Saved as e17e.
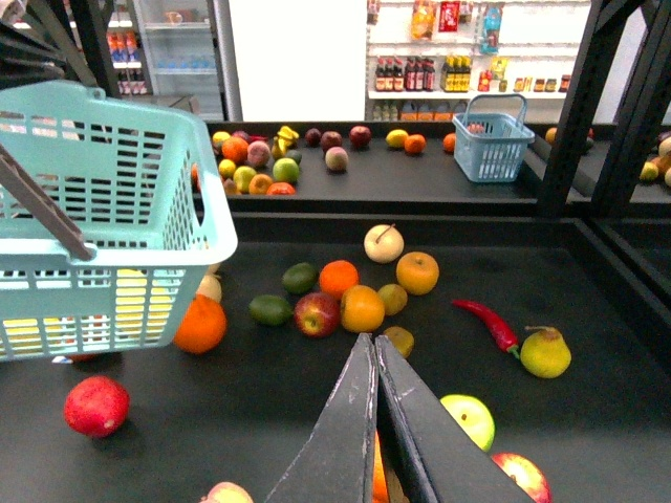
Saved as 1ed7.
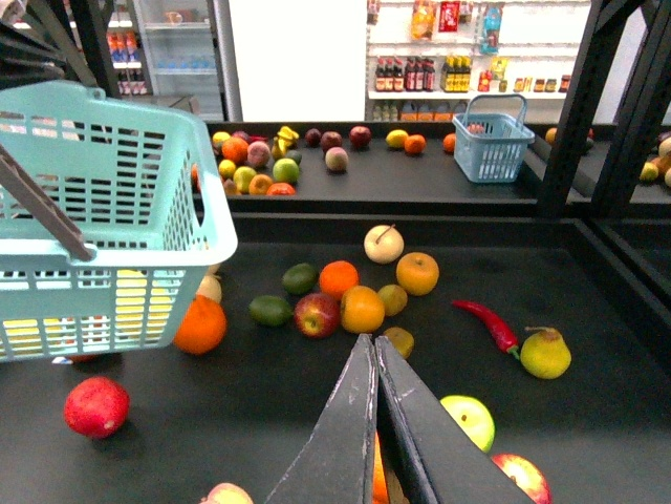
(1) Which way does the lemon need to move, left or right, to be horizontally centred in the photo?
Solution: Left.
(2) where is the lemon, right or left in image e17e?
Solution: Right.
